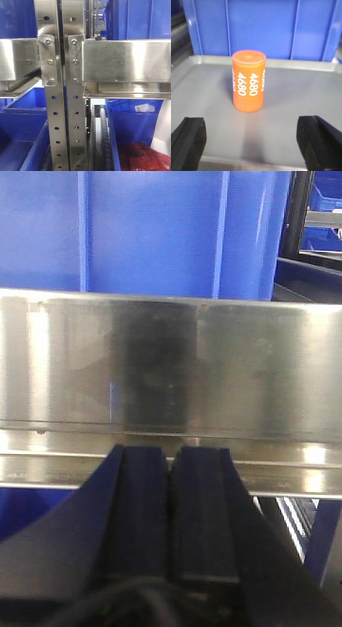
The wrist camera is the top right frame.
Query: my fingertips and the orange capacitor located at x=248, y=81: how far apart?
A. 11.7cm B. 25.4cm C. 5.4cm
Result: A. 11.7cm
